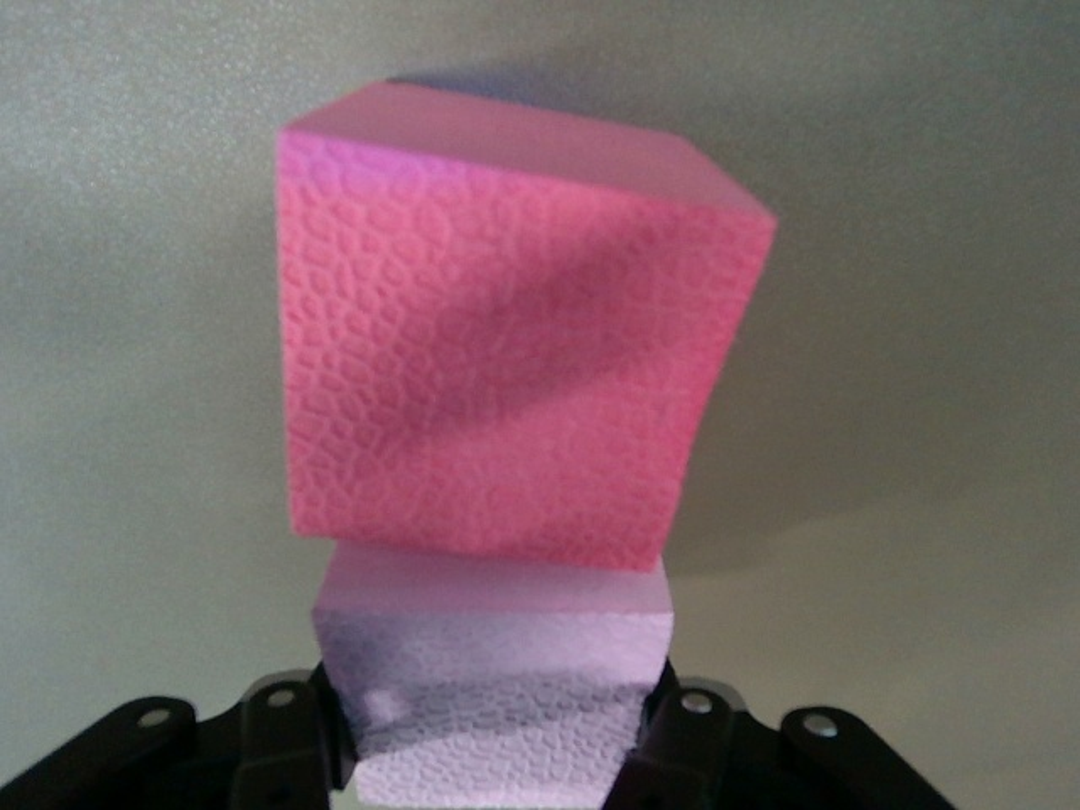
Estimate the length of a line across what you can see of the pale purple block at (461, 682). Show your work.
Physical size: about 5.8 cm
Endpoints: (328, 672), (644, 698)
Size in pixels = sqrt((644 - 328)^2 + (698 - 672)^2) = 317 px
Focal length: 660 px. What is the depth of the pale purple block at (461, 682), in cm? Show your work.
Distance = focal length * physical size / size in pixels = 660 * 5.8 / 317 = 12.1 cm
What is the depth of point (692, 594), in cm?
19.3
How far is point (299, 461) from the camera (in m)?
0.094
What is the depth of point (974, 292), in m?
0.146
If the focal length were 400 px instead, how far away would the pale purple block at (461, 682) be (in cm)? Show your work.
Distance = focal length * physical size / size in pixels = 400 * 5.8 / 317 = 7.3 cm
